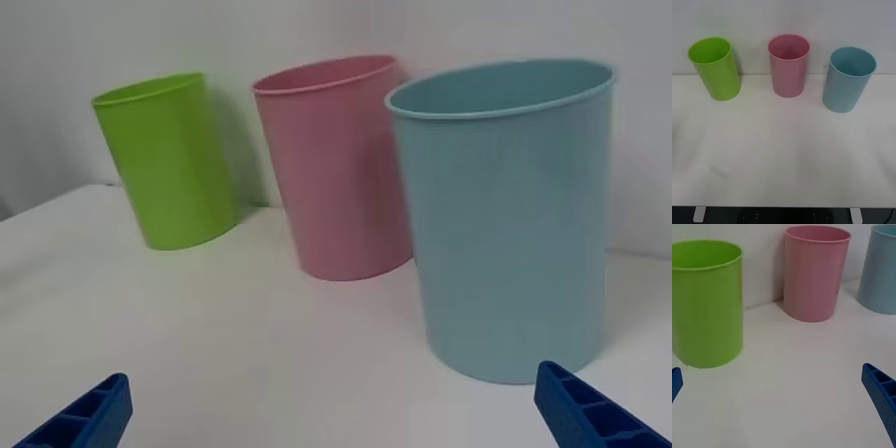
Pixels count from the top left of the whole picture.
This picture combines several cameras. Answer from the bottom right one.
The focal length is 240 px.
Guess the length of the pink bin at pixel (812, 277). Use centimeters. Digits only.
26.1
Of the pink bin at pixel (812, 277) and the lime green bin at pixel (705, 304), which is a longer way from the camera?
pink bin
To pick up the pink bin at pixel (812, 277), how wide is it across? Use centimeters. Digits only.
14.6
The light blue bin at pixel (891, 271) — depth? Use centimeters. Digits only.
61.8
